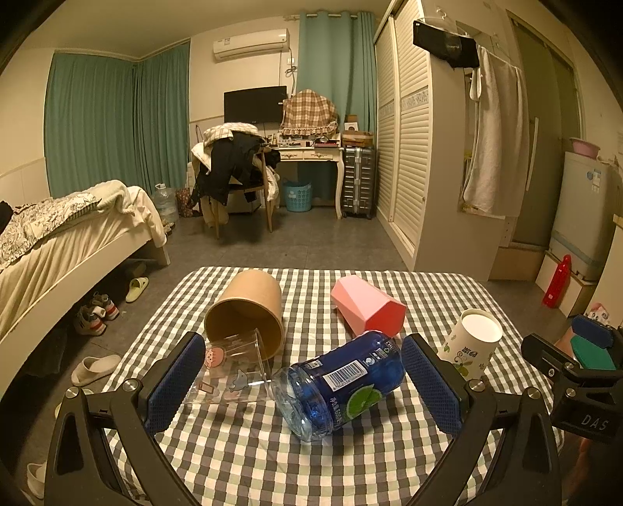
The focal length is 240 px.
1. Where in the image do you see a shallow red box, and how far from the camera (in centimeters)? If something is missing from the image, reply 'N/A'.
N/A
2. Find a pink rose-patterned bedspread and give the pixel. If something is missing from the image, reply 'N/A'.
N/A
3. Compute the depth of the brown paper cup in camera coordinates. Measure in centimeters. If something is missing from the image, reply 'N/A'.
26.5cm.
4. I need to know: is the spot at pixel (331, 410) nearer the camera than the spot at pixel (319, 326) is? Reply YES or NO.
YES.
